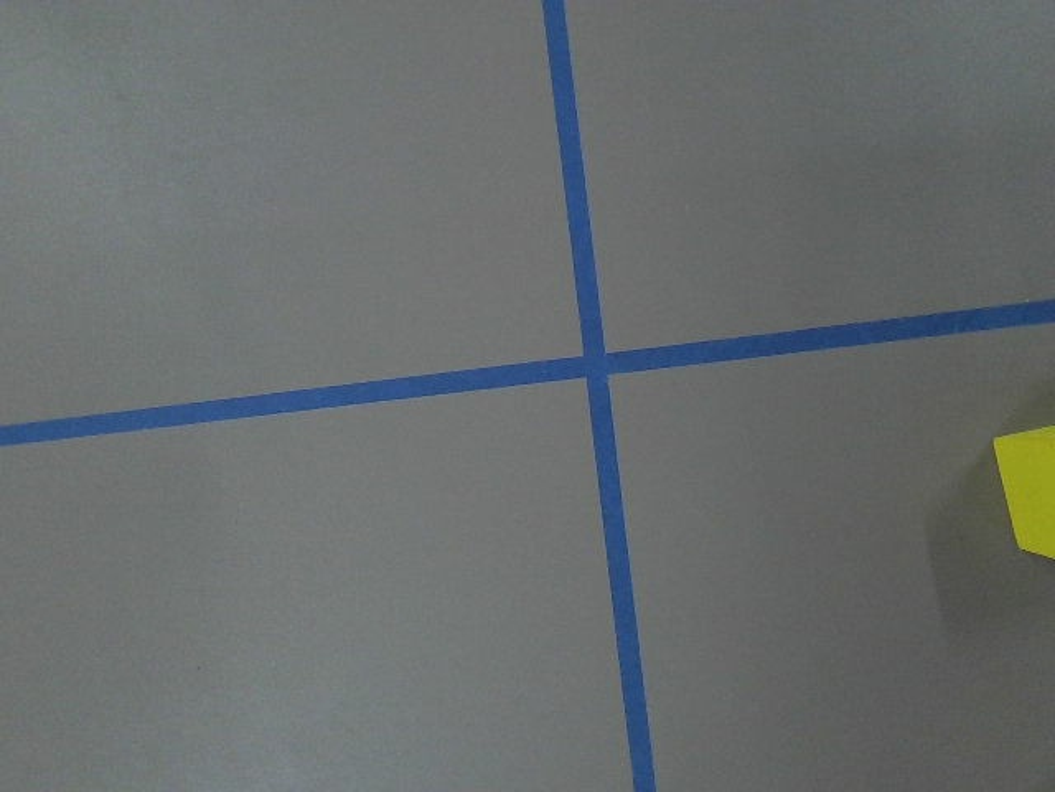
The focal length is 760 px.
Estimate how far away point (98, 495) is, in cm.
37.7
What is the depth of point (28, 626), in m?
0.381
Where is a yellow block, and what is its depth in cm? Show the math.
Position in the image: (1024, 490)
Opposite edges: (1023, 431), (1023, 550)
Span in pixels = 550 - 431 = 119 px
True span ≈ 5.3 cm
Distance from the camera = focal length × true span / span in pixels = 760 × 5.3 / 119 = 33.8 cm
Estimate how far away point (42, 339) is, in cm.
37.9
